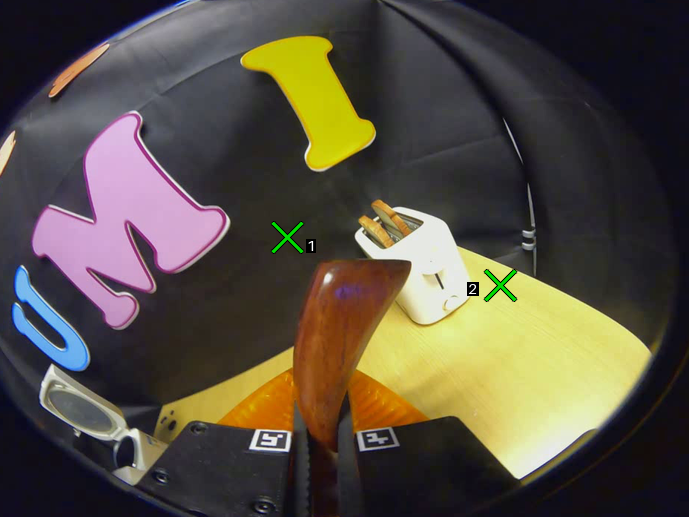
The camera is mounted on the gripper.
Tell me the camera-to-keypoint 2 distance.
about 34.7 cm
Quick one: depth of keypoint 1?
about 40.4 cm
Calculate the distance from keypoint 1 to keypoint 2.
about 39.2 cm
